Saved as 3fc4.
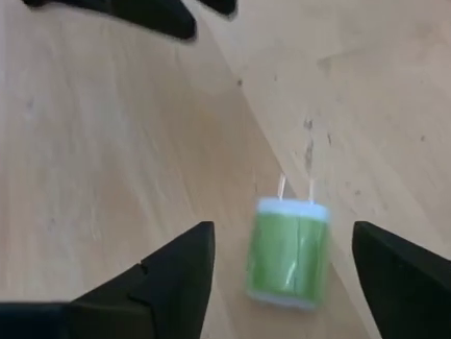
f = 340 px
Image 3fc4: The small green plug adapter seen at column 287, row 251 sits 11 centimeters from the camera.
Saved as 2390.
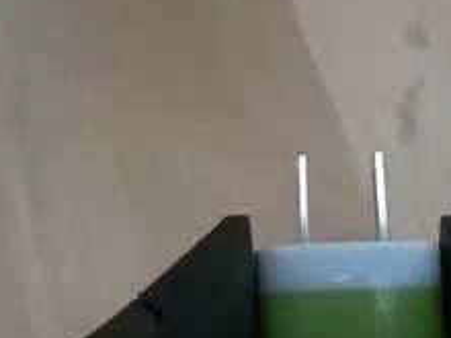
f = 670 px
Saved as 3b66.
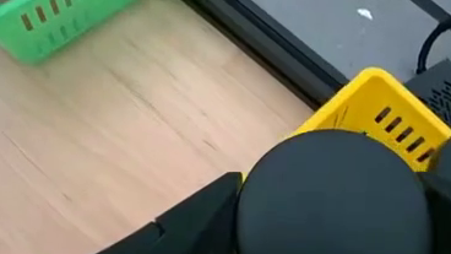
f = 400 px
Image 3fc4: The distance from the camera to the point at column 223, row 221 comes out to 16 centimeters.
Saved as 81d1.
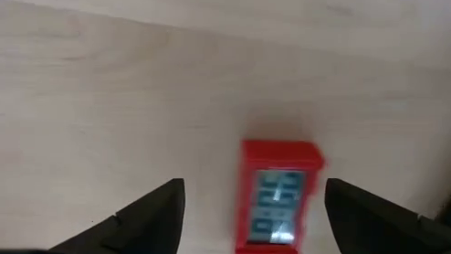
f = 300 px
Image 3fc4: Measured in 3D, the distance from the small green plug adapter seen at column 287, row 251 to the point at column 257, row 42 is 15 centimeters.
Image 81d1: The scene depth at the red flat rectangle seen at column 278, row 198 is 13 centimeters.
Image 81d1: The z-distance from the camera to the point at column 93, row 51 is 11 centimeters.
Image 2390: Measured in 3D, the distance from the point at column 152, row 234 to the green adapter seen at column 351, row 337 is 6 centimeters.
